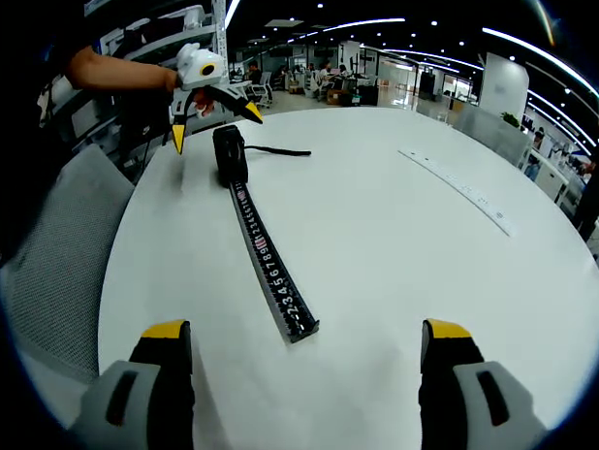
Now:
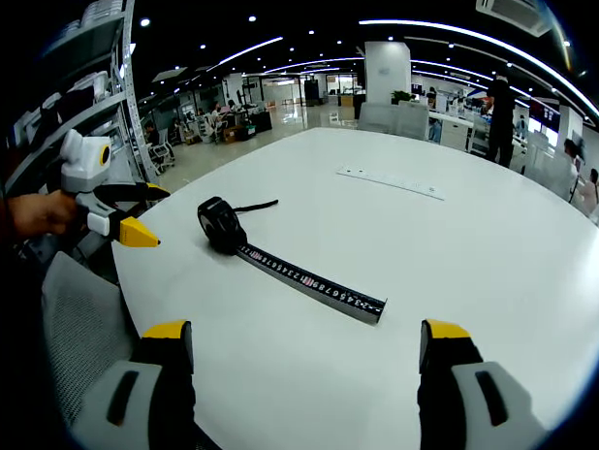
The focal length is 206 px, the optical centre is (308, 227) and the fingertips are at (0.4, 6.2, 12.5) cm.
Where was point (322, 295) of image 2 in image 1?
[260, 267]
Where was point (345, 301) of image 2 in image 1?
[276, 290]
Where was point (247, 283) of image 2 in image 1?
[215, 218]
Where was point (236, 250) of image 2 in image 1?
[229, 183]
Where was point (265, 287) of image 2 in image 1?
[224, 230]
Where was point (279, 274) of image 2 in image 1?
[243, 222]
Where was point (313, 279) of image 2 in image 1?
[266, 244]
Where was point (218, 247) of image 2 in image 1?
[220, 177]
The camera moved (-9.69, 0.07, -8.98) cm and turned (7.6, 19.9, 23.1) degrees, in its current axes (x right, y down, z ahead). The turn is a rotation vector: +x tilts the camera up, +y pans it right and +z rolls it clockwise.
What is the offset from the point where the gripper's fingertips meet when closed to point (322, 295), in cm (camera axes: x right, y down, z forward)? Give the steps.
In image 1: (260, 267)
Lens distortion: small
Without the rotation = (260, 267) rotated by (-7.6, -19.9, -23.1) degrees = (203, 339)
Disparity in x = 203 − 322 = -119 px
Pixels from centre = 203 − 308 = -105 px
Depth = (focal length × move right − pixels from centre × move ahead) / disparity = (206 × (-9.69) − (-105) × (-8.98)) / (-119) = (-1996.14 − 942.9) / (-119) = -2939.04 / (-119) = 24.7 cm
Right of the camera ≈ 1.8 cm
Down from the camera ≈ 8.5 cm
Offset = (right, down, depth) − fingertips = (1.8, 8.5, 24.7) − (0.4, 6.2, 12.5) = (1.4, 2.3, 12.2) cm
Would the fingertips close on that exact spot? no
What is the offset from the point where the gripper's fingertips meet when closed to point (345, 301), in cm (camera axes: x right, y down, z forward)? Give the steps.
In image 1: (276, 290)
Lens distortion: small
Without the rotation = (276, 290) rotated by (-7.6, -19.9, -23.1) degrees = (233, 354)
Disparity in x = 233 − 345 = -112 px
Pixels from centre = 233 − 308 = -75 px
Depth = (focal length × move right − pixels from centre × move ahead) / disparity = (206 × (-9.69) − (-75) × (-8.98)) / (-112) = (-1996.14 − 673.5) / (-112) = -2669.64 / (-112) = 23.8 cm
Right of the camera ≈ 4.6 cm
Down from the camera ≈ 9.1 cm
Offset = (right, down, depth) − fingertips = (4.6, 9.1, 23.8) − (0.4, 6.2, 12.5) = (4.2, 2.9, 11.3) cm
Would the fingertips close on that exact spot? no
